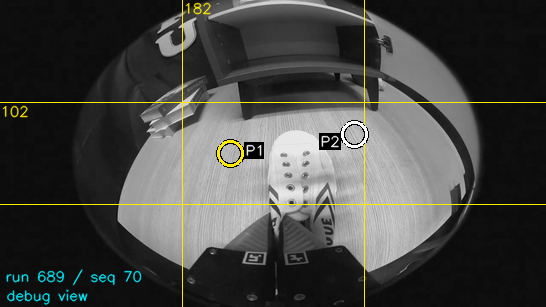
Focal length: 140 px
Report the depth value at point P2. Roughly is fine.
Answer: Approx. 234 mm
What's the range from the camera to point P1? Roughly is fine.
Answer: Approx. 244 mm
